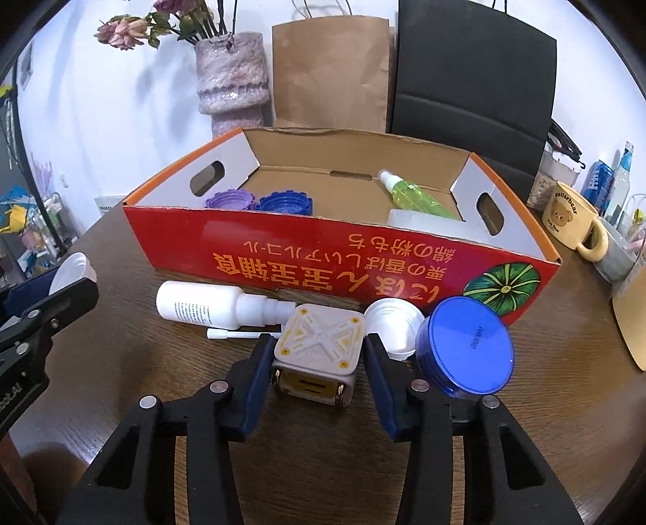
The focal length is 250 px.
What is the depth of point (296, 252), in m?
0.143
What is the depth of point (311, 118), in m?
0.358
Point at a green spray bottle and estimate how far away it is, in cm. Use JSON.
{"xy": [416, 198], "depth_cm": 22.9}
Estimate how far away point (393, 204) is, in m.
0.272
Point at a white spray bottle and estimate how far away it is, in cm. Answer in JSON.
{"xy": [218, 309], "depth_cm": 13.9}
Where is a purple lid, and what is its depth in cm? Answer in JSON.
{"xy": [230, 201], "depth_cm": 23.5}
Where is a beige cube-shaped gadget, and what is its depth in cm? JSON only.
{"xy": [317, 351], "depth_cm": 10.9}
